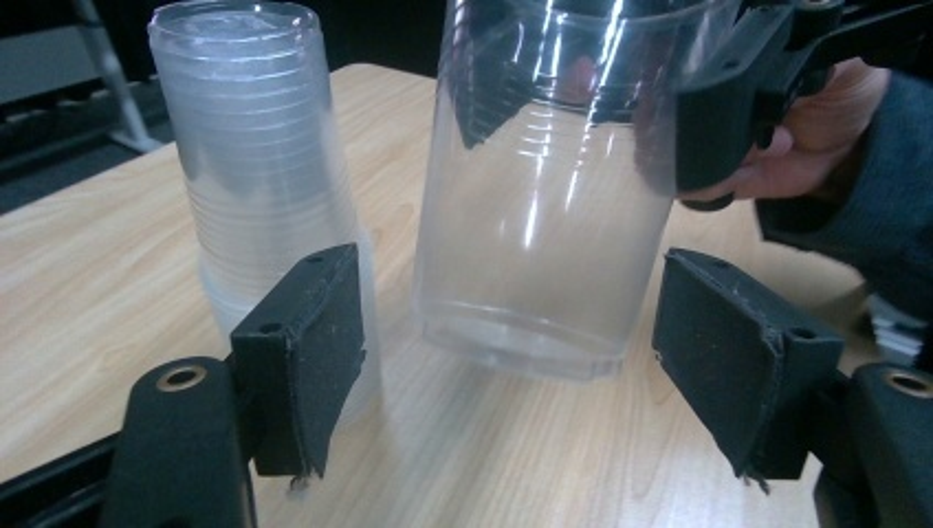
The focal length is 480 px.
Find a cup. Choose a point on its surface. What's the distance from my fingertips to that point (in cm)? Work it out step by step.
Where the fingertips would meet: at (507, 296), depth ~ 11.4 cm
Cup: at (238, 49), depth ~ 13.4 cm
Forward = object depth - fingertip depth = 13.4 - 11.4 = 2.0 cm
Right of the fingertips ~ -7.4 cm
Down from the fingertips ~ -6.8 cm
Distance = sqrt(forward**2 + right**2 + down**2) = sqrt(2.0**2 + (-7.4)**2 + (-6.8)**2) = 10.2 cm
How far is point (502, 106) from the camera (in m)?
0.14
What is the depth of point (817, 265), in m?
0.37
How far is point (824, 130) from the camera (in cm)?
21.9
